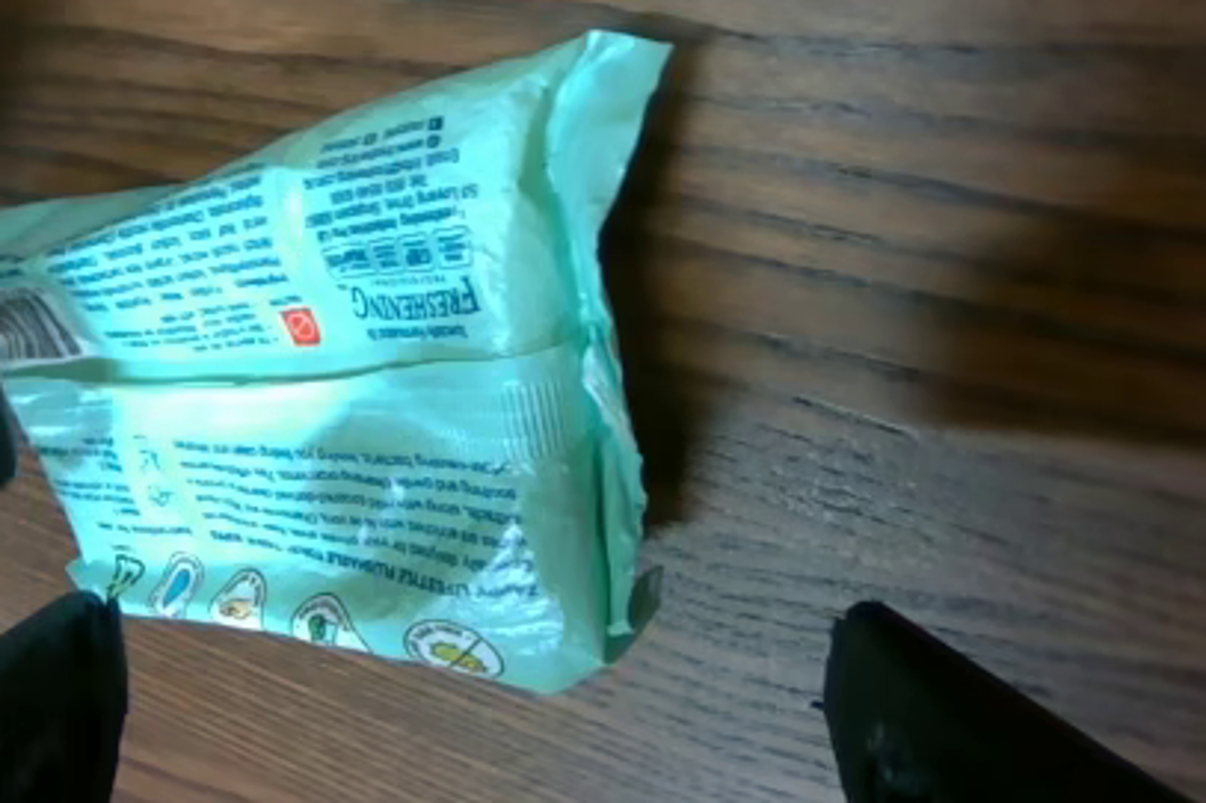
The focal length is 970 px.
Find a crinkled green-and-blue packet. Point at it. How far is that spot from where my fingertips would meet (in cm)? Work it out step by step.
Where the fingertips would meet: pixel (481, 648), depth ≈ 9.5 cm
Crinkled green-and-blue packet: pixel (303, 339), depth ≈ 12.2 cm
Forward = object depth - fingertip depth = 12.2 - 9.5 = 2.7 cm
Right of the fingertips ≈ -2.3 cm
Down from the fingertips ≈ -2.9 cm
Distance = √(forward² + right² + down²) = √(2.7² + (-2.3)² + (-2.9)²) = 4.6 cm
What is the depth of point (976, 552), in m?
0.115
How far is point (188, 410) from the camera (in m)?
0.137
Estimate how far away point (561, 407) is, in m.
0.105
